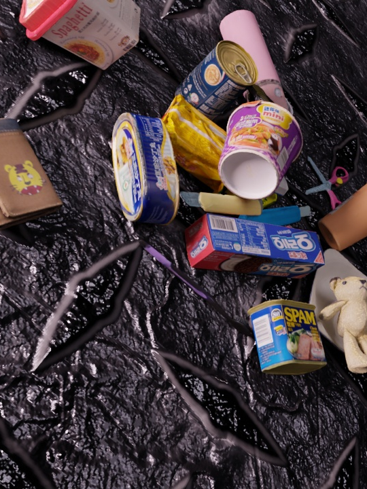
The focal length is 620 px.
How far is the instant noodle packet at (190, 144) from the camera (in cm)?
88.6
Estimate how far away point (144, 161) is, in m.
0.754
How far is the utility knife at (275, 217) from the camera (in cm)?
94.6
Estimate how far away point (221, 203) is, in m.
0.816
